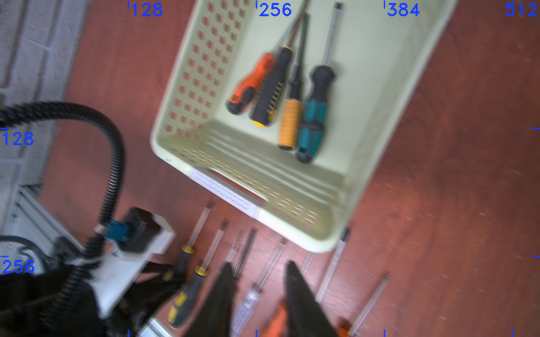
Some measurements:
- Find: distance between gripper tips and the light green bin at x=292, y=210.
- Roughly 9.4 cm
